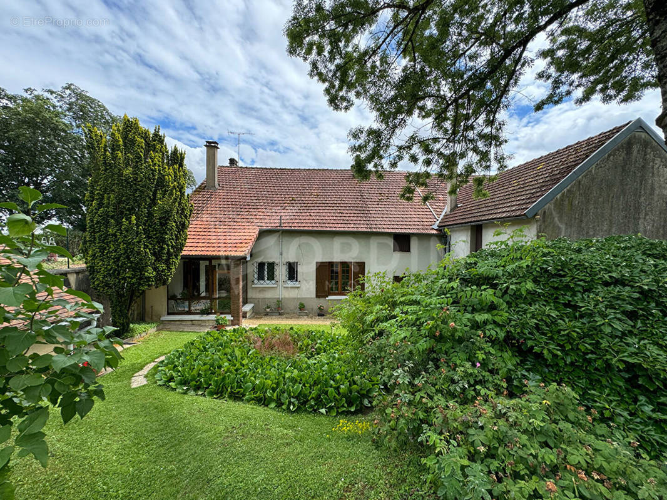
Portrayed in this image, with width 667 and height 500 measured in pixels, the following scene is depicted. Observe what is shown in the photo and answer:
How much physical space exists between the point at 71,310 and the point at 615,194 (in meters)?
12.5

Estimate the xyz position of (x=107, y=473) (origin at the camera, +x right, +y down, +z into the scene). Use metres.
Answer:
(-2.79, 2.76, 3.30)

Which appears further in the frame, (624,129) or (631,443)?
(624,129)

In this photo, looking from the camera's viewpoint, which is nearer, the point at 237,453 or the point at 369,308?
the point at 237,453

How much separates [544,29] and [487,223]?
611 cm

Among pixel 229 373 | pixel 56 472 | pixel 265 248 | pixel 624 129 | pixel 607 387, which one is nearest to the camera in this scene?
pixel 607 387

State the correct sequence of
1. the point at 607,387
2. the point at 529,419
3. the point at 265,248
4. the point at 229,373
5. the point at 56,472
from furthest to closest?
the point at 265,248
the point at 229,373
the point at 56,472
the point at 607,387
the point at 529,419

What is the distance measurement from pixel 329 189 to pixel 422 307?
1251 centimetres

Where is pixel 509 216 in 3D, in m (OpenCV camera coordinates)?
(5.72, -1.09, 8.72)

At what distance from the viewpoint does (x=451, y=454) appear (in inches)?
78.8

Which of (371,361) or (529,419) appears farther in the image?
(371,361)

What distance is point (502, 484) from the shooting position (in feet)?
5.88

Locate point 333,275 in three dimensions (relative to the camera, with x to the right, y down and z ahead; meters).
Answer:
(0.02, 1.25, 13.20)

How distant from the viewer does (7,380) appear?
51.8 inches

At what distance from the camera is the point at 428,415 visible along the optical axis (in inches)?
102

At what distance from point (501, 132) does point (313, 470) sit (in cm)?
721

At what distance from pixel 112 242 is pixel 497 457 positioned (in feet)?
35.0

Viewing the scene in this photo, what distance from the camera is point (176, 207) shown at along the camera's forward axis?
9578mm

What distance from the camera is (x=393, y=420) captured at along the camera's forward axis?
113 inches

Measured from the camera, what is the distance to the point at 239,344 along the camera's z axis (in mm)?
6902

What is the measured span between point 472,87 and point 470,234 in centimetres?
661

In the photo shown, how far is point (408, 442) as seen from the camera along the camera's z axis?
3109 mm

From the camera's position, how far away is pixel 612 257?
3916mm
